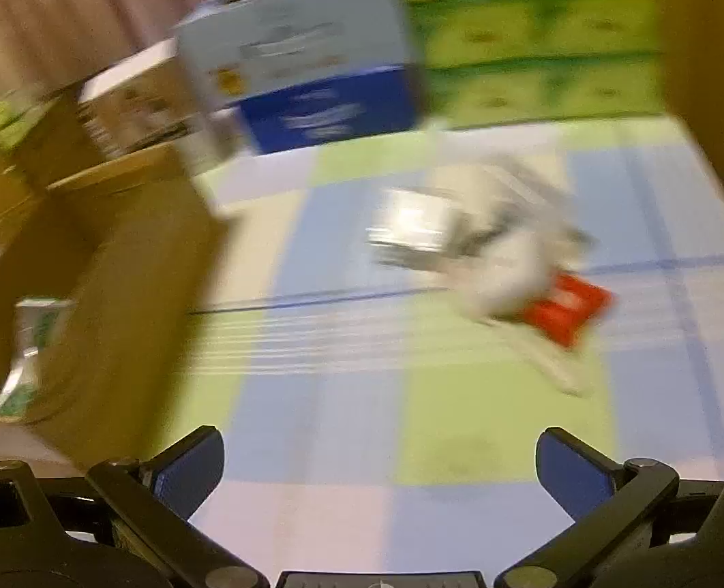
Q1. Depth to point x=376, y=16, please. Give it in centimeters.
A1. 50.6 centimeters.

Q2. Depth to the red packet at x=566, y=306, please. Give it in centimeters.
A2. 36.1 centimeters.

Q3. Depth to point x=127, y=330, please. Give it in centimeters.
A3. 41.7 centimeters.

Q4. Depth to point x=35, y=290, please. Give it in centimeters.
A4. 53.2 centimeters.

Q5. Depth to point x=385, y=354, please. Give it in centimeters.
A5. 41.1 centimeters.

Q6. Depth to point x=149, y=80, please. Give it in centimeters.
A6. 58.9 centimeters.

Q7. distance from point x=127, y=330 to the red packet at x=566, y=306? Give it in centimeters.
A7. 36.6 centimeters.

